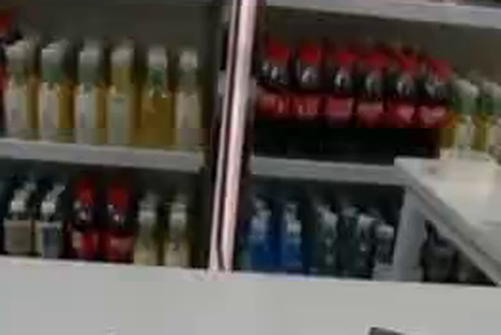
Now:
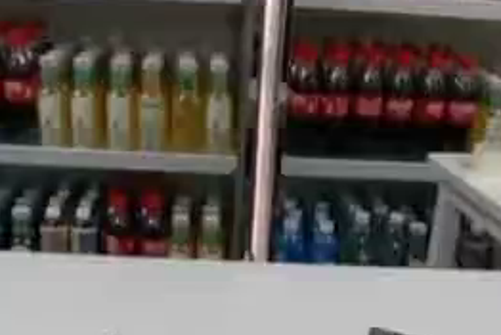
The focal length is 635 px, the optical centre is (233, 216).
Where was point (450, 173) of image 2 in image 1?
[416, 179]
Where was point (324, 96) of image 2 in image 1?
[294, 96]
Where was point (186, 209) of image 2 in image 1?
[153, 206]
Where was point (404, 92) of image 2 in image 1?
[375, 95]
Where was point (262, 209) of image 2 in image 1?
[230, 209]
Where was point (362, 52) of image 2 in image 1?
[334, 53]
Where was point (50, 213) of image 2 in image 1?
[15, 206]
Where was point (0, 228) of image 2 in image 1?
out of view
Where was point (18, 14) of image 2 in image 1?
out of view
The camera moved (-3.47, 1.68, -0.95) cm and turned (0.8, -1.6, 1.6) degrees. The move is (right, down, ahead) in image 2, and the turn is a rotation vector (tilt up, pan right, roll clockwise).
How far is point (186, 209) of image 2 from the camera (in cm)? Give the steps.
In image 1: (153, 206)
Lens distortion: small
With the camera's turn undone = (153, 206) rotated by (-0.8, 1.6, -1.6) degrees = (171, 217)
Disparity in x = 171 - 186 = -15 px
Pixels from centre = 171 - 233 = -62 px
Depth = (focal length * move right - pixels from centre * move ahead) / disparity = (635 * (-3.47) - (-62) * (-0.95)) / (-15) = (-2203.45 - 58.9) / (-15) = -2262.35 / (-15) = 150.8 cm
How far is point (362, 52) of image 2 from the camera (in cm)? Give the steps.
In image 1: (334, 53)
Lens distortion: small
With the camera's turn undone = (334, 53) rotated by (-0.8, 1.6, -1.6) degrees = (347, 59)
Disparity in x = 347 - 362 = -15 px
Pixels from centre = 347 - 233 = 114 px
Depth = (focal length * move right - pixels from centre * move ahead) / disparity = (635 * (-3.47) - 114 * (-0.95)) / (-15) = (-2203.45 - (-108.3)) / (-15) = -2095.15 / (-15) = 139.7 cm
